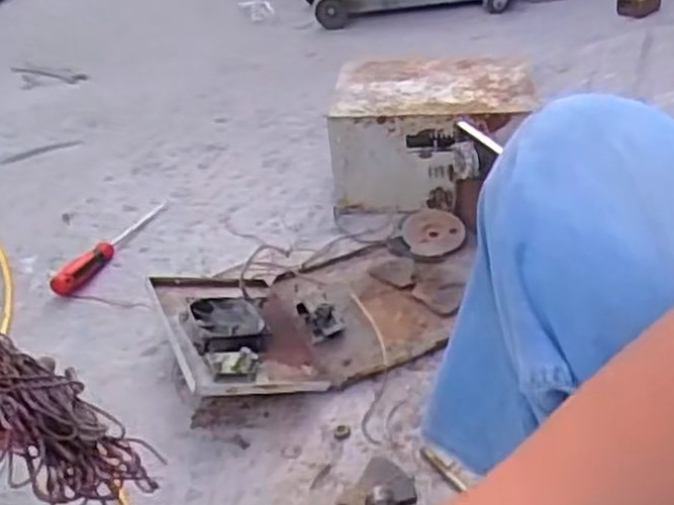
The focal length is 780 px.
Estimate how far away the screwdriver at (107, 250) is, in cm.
110.7
